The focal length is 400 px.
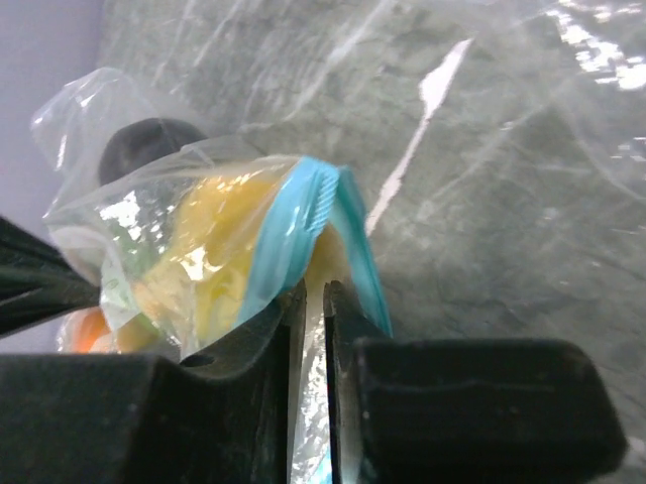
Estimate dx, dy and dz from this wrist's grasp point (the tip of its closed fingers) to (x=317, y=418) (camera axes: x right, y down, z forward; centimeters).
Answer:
(-0.2, 5.4, 0.7)

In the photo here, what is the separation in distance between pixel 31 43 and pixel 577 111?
1.988ft

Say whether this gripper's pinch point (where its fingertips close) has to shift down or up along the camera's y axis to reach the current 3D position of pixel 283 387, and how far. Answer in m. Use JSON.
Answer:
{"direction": "down", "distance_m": 0.019}

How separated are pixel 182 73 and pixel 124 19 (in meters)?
0.184

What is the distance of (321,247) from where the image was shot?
0.437 ft

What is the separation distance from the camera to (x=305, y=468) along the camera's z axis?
6.43 inches

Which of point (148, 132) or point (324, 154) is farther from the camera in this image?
point (148, 132)

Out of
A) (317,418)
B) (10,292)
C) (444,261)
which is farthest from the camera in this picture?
(10,292)

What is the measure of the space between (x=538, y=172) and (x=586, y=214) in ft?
0.050

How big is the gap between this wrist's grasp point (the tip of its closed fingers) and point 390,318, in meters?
0.029

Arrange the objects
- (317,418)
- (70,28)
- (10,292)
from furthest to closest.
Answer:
1. (70,28)
2. (10,292)
3. (317,418)

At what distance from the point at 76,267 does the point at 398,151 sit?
7.58 inches

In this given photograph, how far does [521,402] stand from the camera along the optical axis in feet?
0.103

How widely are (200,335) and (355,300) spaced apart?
0.187 feet

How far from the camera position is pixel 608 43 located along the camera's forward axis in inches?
3.44

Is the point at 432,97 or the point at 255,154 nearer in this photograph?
the point at 432,97

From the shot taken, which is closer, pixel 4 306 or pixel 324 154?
pixel 324 154

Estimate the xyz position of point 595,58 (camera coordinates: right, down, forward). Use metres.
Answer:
(0.060, -0.041, 0.089)

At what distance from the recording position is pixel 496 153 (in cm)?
10.8

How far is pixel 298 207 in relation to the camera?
0.382 feet

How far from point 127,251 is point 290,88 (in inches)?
3.95

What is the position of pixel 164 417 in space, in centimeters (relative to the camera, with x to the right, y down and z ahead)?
(-1.5, 1.6, 3.6)

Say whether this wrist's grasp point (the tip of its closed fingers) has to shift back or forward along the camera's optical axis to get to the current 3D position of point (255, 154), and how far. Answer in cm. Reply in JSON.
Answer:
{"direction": "forward", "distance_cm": 5.1}

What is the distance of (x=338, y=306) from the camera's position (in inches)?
4.41

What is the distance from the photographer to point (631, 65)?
3.32 inches

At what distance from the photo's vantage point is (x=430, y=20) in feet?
0.406

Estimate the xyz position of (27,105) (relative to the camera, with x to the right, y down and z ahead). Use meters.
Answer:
(-0.394, -0.174, 0.510)
